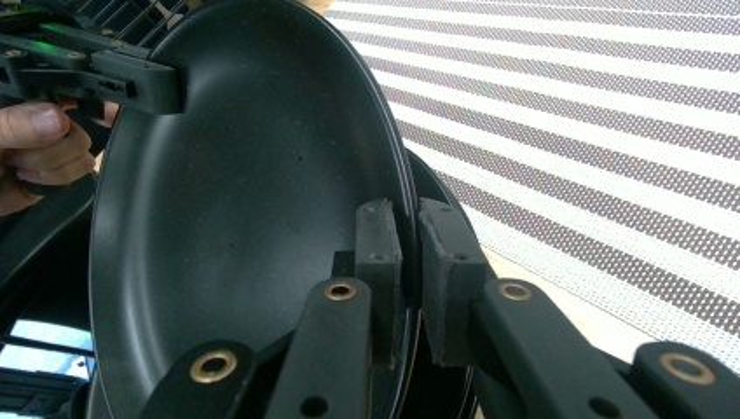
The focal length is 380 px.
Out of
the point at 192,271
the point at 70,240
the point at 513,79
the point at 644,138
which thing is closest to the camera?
the point at 644,138

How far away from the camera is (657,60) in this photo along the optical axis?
191 mm

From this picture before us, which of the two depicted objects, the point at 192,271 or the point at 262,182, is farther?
the point at 192,271

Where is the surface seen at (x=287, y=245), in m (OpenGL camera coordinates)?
(-0.036, -0.016, -0.166)

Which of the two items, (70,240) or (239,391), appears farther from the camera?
(70,240)

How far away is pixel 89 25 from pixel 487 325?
274 millimetres

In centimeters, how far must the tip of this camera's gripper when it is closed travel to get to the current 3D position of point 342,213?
3.4

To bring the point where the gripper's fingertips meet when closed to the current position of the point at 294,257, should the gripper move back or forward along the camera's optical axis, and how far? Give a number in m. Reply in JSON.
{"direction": "forward", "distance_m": 0.050}

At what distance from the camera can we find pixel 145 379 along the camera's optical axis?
19.5 cm

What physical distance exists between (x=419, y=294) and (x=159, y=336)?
17.2 cm

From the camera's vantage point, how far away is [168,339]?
0.20 m

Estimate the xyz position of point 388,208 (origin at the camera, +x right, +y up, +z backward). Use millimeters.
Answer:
(5, 0, -97)

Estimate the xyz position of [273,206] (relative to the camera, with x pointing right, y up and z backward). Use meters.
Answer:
(-0.043, 0.001, -0.172)

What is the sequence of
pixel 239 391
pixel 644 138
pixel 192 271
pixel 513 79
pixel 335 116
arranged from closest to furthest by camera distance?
pixel 239 391 → pixel 335 116 → pixel 644 138 → pixel 192 271 → pixel 513 79

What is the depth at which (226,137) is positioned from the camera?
0.615 feet

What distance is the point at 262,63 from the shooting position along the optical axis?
0.548 feet

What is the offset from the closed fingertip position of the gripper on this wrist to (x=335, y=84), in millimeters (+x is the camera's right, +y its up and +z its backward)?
(-21, 50, -21)

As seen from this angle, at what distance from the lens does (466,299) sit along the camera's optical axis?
7.4 cm

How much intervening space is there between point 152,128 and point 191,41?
0.188 feet

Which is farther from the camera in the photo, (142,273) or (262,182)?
(142,273)

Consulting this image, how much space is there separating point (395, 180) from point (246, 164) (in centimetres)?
10.3

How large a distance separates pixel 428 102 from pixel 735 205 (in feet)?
0.53

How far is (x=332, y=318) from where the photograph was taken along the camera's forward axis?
0.205 ft

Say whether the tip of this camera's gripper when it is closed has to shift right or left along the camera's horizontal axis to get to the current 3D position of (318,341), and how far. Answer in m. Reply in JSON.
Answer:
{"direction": "left", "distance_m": 0.017}

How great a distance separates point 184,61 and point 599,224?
0.689ft

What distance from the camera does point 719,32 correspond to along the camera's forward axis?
184mm

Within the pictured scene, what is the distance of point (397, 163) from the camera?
10.1 centimetres
